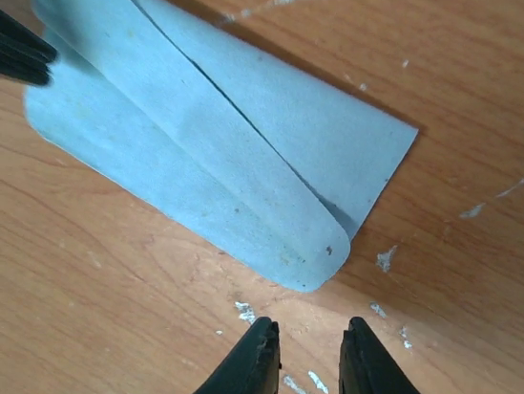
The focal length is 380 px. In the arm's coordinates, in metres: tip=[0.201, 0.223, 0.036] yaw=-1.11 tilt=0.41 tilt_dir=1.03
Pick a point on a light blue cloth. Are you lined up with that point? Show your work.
Light blue cloth: at (249, 150)
Where the gripper would land: (332, 288)
Error right in the image ≈ -0.027 m
Error up in the image ≈ 0.046 m
Image right, in the arm's axes = (cos(yaw), sin(yaw)) = (cos(-1.11), sin(-1.11)) = (0.445, -0.896)
Image up, in the arm's axes = (-sin(yaw), cos(yaw)) = (0.896, 0.445)
Move = error right × image right + error up × image up = -0.027 × (0.445, -0.896) + 0.046 × (0.896, 0.445) = (0.029, 0.045) m
Goal = tip + move = (0.201, 0.223) + (0.029, 0.045) = (0.230, 0.268) m
Length of the move = √(0.029² + 0.045²) = 0.054 m
Lined up (within 0.02 m)? 0.054 ≥ 0.02, so no
